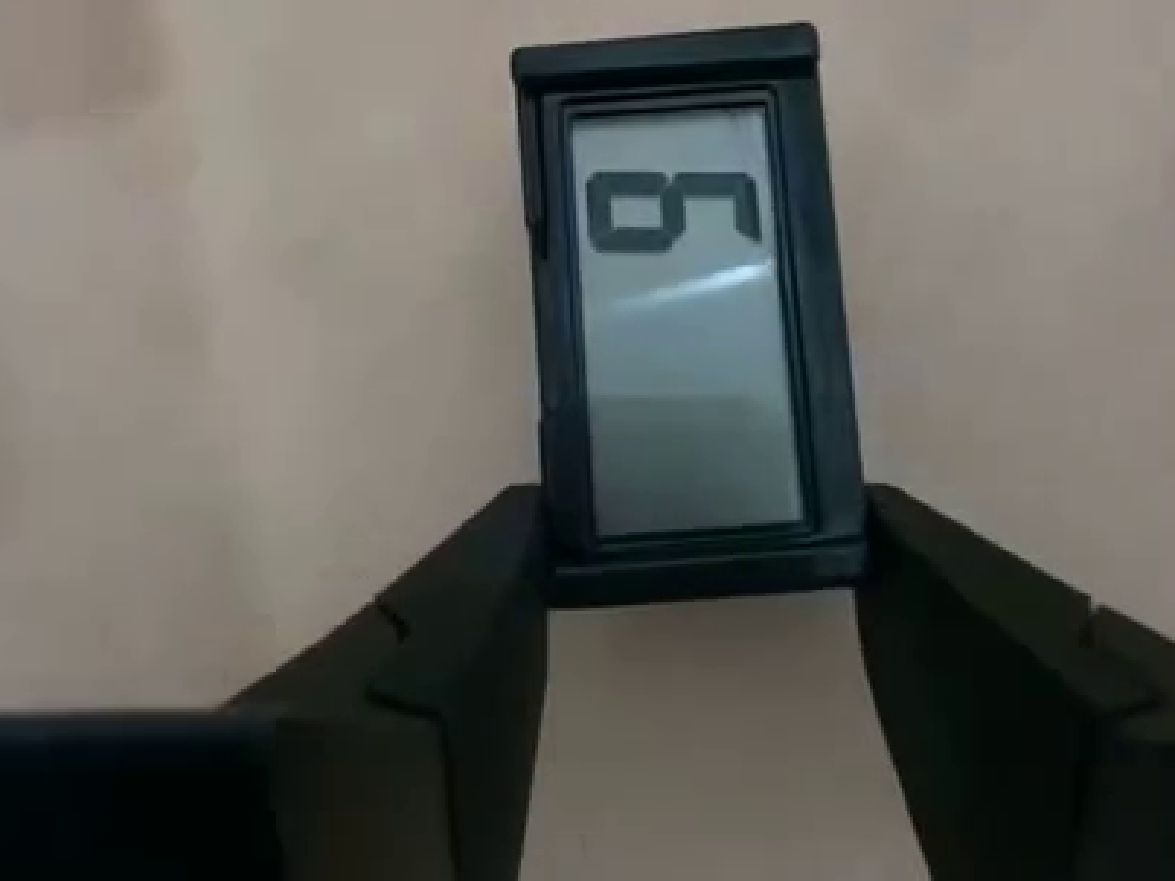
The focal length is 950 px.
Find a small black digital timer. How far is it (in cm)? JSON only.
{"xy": [696, 385], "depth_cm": 9.6}
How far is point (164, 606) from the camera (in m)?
0.122
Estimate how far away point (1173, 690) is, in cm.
6.1
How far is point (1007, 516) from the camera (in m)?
0.117
